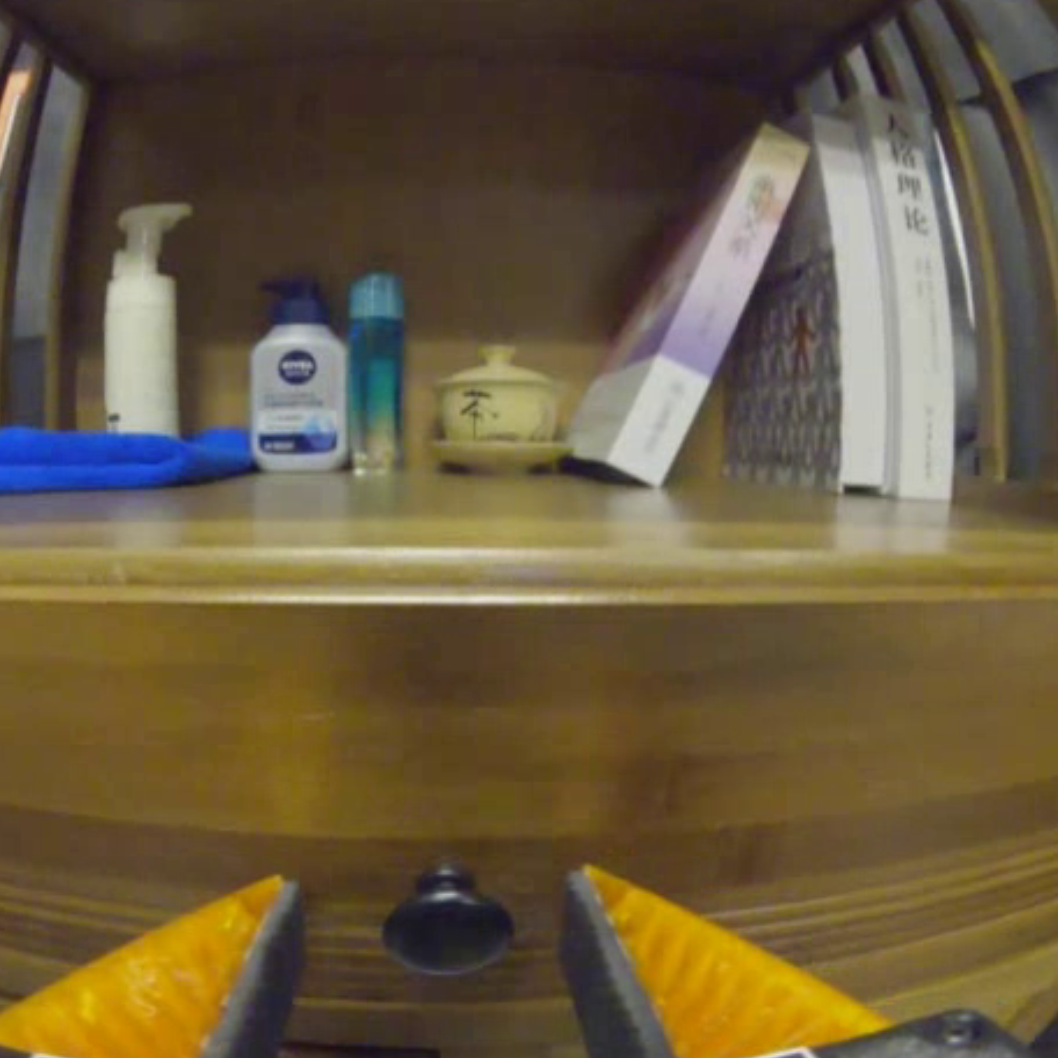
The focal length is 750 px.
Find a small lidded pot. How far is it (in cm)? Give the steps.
Pixel: (499, 404)
Edge pixels: (437, 408), (558, 408)
Span in the image = 558 - 437 = 121 px
Real span ≈ 7.1 cm
Distance = focal length · real span / span in the image = 750 · 7.1 / 121 = 44.0 cm
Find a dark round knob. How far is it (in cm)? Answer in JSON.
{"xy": [446, 924], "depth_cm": 13.7}
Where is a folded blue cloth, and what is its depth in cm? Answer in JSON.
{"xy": [100, 458], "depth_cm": 35.9}
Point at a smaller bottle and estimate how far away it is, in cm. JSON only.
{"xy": [298, 379], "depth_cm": 45.0}
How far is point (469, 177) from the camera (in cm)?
45.5
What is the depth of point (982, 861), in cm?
15.5
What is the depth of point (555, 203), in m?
0.46
